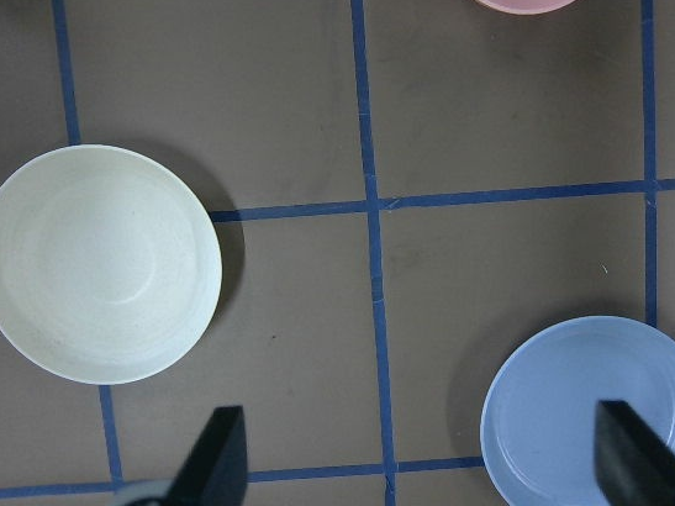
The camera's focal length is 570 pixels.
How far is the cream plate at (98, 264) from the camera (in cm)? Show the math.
Actual size ≈ 20.3 cm
Edges: (99, 145), (99, 384)
Size in the image = 384 - 145 = 239 px
Distance = focal length · actual size / size in the image = 570 · 20.3 / 239 = 48.4 cm
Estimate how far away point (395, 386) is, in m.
0.509
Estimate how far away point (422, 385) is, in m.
0.509
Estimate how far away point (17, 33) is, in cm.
46.9
